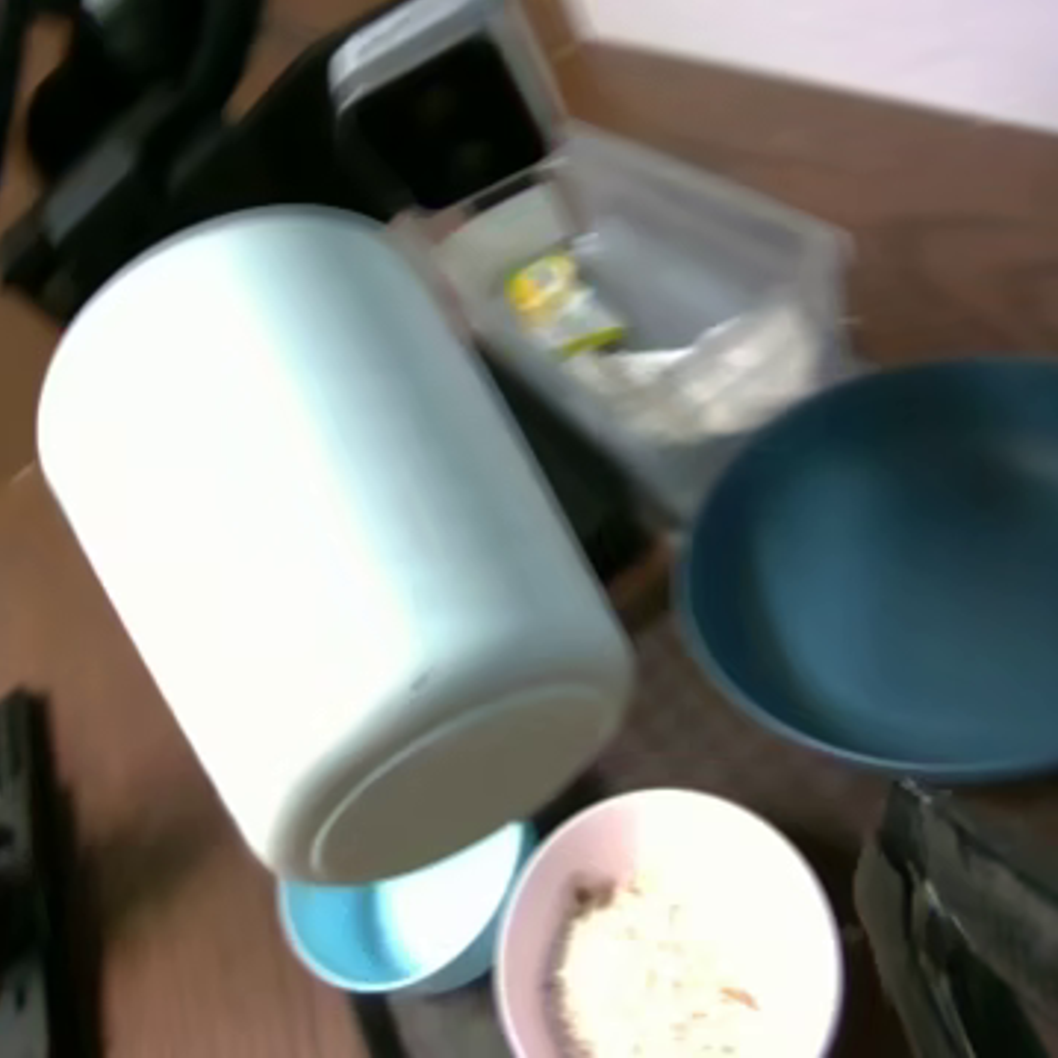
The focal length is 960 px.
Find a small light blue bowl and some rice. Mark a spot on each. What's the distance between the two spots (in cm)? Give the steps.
Small light blue bowl: pixel (393, 935), depth: about 43.7 cm
Rice: pixel (649, 1000), depth: about 35.0 cm
Difference in the image plane: about 9.6 cm
Depth difference = 43.7 - 35.0 = 8.7 cm
Distance = sqrt(difference in the image plane^2 + depth difference^2) = sqrt(9.6^2 + 8.7^2) = 13.0 cm
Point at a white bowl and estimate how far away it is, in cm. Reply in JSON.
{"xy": [667, 835], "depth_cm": 37.3}
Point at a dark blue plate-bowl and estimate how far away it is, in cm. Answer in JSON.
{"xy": [982, 567], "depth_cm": 40.4}
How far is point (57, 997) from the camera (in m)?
0.50
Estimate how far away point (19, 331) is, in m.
0.94
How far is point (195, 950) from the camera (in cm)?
49.5
